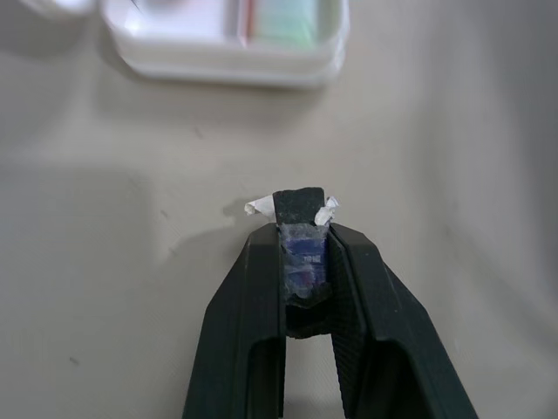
<question>Please compare the small grey clip near (301, 250) and the spot at pixel (256, 62) and say which is nearer to the camera. Answer in a sentence.</question>
<answer>The small grey clip near (301, 250) sits closer.</answer>
<question>In this picture, how far from the camera is the spot at pixel (418, 107)? Answer in a sentence.</question>
<answer>That's 4.9 inches.</answer>
<question>What distance separates the spot at pixel (214, 106) from the camera? Answer in a sentence.</question>
<answer>The spot at pixel (214, 106) sits about 4.7 inches away.</answer>
<question>How far is the small grey clip near (301, 250) located from the spot at pixel (436, 279)? Tell me briefly.</question>
<answer>2.0 inches or so.</answer>
<question>What distance separates the spot at pixel (401, 195) from the camera? Tell me briefly.</question>
<answer>Looks like 4.6 inches.</answer>
<question>How far does the spot at pixel (436, 279) lie from the point of view of this shot? Tell me briefly.</question>
<answer>Roughly 4.3 inches.</answer>
